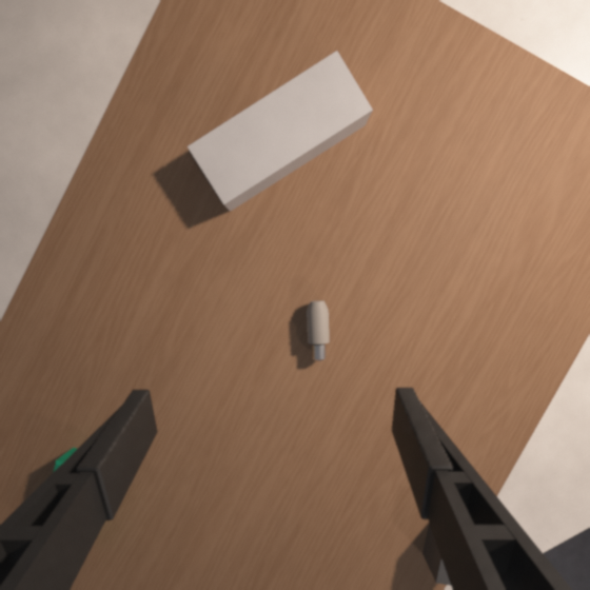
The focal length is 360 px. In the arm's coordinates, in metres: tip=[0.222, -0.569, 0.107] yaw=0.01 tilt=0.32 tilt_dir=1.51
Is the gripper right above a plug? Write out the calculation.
Plug: at (317, 329)
Spot straight below the gripper: (283, 336)
Gap right in the picture ≈ 0.027 m
Gap up in the picture ≈ 0.009 m
Picture right, in the arm's axes = (cos(yaw), sin(yaw)) = (cos(0.01), sin(0.01)) = (1.000, 0.010)
Picture up, in the arm's axes = (-sin(yaw), cos(yaw)) = (-0.010, 1.000)
Move = gap right × picture right + gap up × picture up = 0.027 × (1.000, 0.010) + 0.009 × (-0.010, 1.000) = (0.027, 0.009) m
Goal = tip + move = (0.222, -0.569) + (0.027, 0.009) = (0.249, -0.560) m
Distance to move = √(0.027² + 0.009²) = 0.028 m
Lined up (within 0.02 m)? 0.028 ≥ 0.02, so no
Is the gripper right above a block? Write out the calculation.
Block: at (282, 131)
Spot straight below the gripper: (283, 336)
Gap right in the picture ≈ 0.002 m
Gap up in the picture ≈ 0.150 m
Picture right, in the arm's axes = (cos(yaw), sin(yaw)) = (cos(0.01), sin(0.01)) = (1.000, 0.010)
Picture up, in the arm's axes = (-sin(yaw), cos(yaw)) = (-0.010, 1.000)
Move = gap right × picture right + gap up × picture up = 0.002 × (1.000, 0.010) + 0.150 × (-0.010, 1.000) = (0.001, 0.150) m
Goal = tip + move = (0.222, -0.569) + (0.001, 0.150) = (0.223, -0.419) m
Distance to move = √(0.001² + 0.150²) = 0.150 m
Lined up (within 0.02 m)? 0.150 ≥ 0.02, so no
